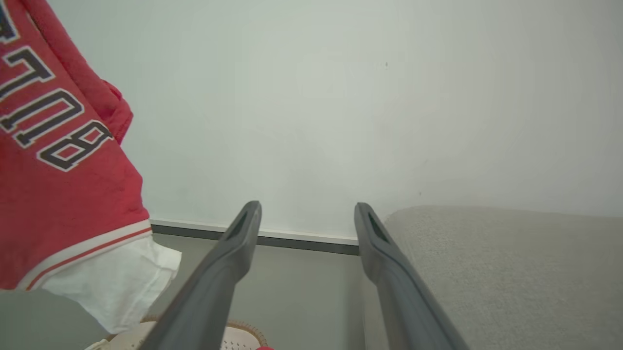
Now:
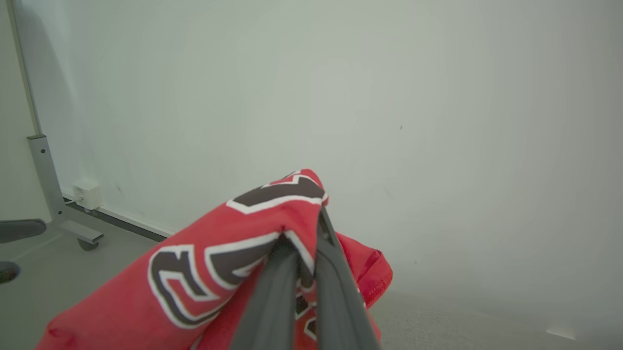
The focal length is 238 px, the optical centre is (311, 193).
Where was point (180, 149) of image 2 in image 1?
[171, 131]
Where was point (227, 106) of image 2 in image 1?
[211, 76]
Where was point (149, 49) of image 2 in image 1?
[122, 36]
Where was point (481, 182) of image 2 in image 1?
[454, 97]
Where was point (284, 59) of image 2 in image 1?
[259, 18]
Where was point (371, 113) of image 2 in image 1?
[348, 54]
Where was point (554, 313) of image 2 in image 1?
[537, 204]
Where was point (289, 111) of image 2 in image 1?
[273, 68]
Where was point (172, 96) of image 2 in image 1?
[154, 78]
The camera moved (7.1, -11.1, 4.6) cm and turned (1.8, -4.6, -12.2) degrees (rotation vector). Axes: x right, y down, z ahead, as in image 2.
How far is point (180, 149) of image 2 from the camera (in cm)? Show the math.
In image 1: (171, 131)
Lens distortion: small
Without the rotation = (171, 131) rotated by (-1.8, 4.6, 12.2) degrees = (211, 116)
Parallax in y = 116 - 149 = -33 px
Pixels from centre = 116 - 193 = -77 px
Depth = (focal length × move down - pixels from centre × move ahead) / parallax = (238 × (-11.1) - (-77) × 4.6) / (-33) = (-2641.8 - (-354.2)) / (-33) = -2287.6 / (-33) = 69.3 cm
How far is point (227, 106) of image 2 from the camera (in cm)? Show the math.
In image 1: (211, 76)
Lens distortion: small
Without the rotation = (211, 76) rotated by (-1.8, 4.6, 12.2) degrees = (259, 72)
Parallax in y = 72 - 106 = -34 px
Pixels from centre = 72 - 193 = -121 px
Depth = (focal length × move down - pixels from centre × move ahead) / parallax = (238 × (-11.1) - (-121) × 4.6) / (-34) = (-2641.8 - (-556.6)) / (-34) = -2085.2 / (-34) = 61.3 cm
